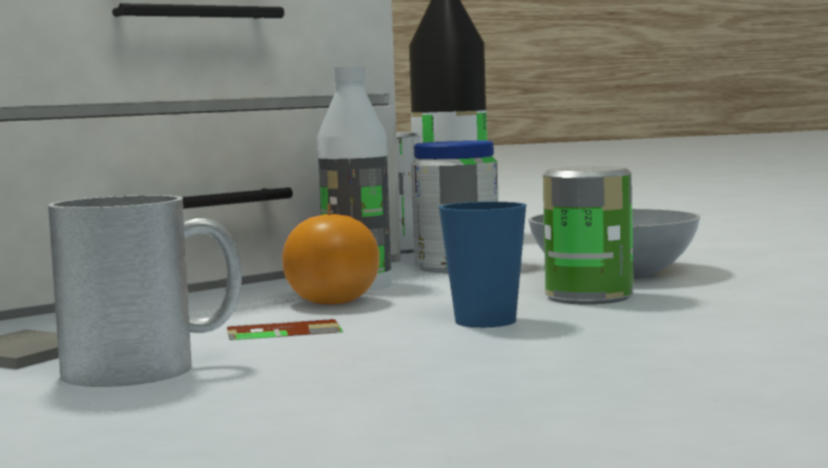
What's the additional depth of the can located at (588, 234) compared with the mug located at (129, 288)? Approximately 22 cm.
What's the additional depth of pixel (221, 29) compared with pixel (580, 333)? Approximately 23 cm.
What's the additional depth of pixel (405, 115) compared with pixel (279, 223)? Approximately 257 cm.
What's the additional depth of pixel (825, 287) compared with pixel (203, 466)? Approximately 44 cm.
I want to know how far the bottle located at (356, 164) is from the camera. I'd estimate 107 cm.
How big is the depth gap between the jar located at (445, 184) and pixel (6, 144)? 18 cm farther.
